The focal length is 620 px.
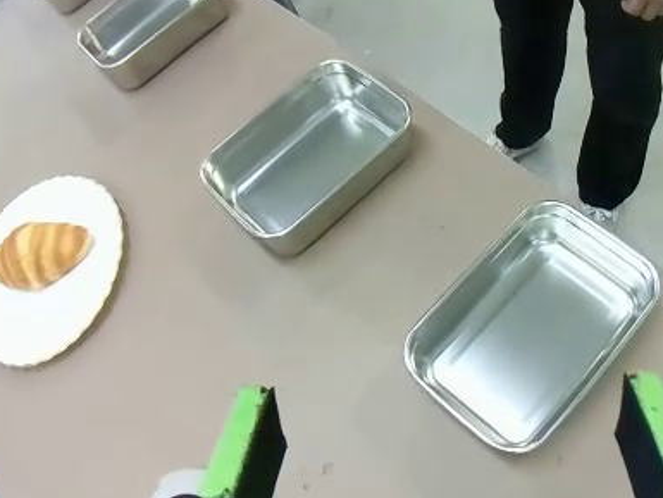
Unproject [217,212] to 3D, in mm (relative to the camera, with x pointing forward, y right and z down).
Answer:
(615, -114, -35)

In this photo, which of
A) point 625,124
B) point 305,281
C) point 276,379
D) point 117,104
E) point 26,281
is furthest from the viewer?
point 625,124

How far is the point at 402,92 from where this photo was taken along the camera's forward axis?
2.055 ft

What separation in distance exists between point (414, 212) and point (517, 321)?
0.139 m

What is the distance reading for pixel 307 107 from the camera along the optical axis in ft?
2.030

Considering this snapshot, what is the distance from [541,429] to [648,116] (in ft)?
2.948

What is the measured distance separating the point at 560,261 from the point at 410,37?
1.550 metres

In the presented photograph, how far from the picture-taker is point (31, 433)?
55.5cm

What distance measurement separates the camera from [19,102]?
78.9 cm

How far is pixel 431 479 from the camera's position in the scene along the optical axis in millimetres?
453

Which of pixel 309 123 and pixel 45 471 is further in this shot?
pixel 309 123

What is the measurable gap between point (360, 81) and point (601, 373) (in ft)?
1.157

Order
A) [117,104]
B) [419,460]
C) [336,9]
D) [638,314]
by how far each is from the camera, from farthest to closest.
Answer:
1. [336,9]
2. [117,104]
3. [419,460]
4. [638,314]

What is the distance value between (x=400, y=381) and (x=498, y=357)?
3.21 inches

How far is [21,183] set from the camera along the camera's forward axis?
0.711m

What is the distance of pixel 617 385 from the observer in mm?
447

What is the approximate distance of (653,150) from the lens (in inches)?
58.69

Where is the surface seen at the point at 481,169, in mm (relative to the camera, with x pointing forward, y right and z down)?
(564, 138, -74)

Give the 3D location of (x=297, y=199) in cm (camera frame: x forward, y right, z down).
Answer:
(59.9, -3.4, -4.8)

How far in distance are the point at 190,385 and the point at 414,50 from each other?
61.58 inches

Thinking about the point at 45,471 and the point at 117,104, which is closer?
the point at 45,471

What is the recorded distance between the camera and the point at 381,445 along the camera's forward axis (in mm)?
475

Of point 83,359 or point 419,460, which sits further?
point 83,359
